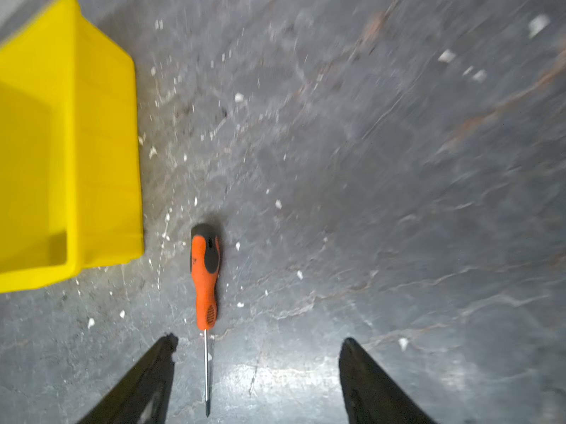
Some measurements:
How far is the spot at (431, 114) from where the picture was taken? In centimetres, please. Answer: Looking through the camera, the spot at (431, 114) is about 17.7 cm away.
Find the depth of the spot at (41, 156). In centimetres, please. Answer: The spot at (41, 156) lies at roughly 27.9 cm from the camera.
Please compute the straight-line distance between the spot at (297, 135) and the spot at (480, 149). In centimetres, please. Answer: The vector from the spot at (297, 135) to the spot at (480, 149) has a length of 12.4 cm.
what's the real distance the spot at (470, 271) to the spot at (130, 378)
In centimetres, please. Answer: A string stretched from the spot at (470, 271) to the spot at (130, 378) would measure 18.9 cm.
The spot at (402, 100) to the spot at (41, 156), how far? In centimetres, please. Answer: Taking depth into account, the spot at (402, 100) and the spot at (41, 156) are 41.2 cm apart.
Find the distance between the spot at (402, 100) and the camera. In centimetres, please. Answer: In this image, the depth of the spot at (402, 100) is roughly 18.3 cm.
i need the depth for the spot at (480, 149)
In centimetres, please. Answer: The distance between the lens and the spot at (480, 149) is 16.7 cm.
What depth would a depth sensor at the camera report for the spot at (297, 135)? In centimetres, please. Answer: From where the picture was taken, the spot at (297, 135) is about 20.4 cm away.
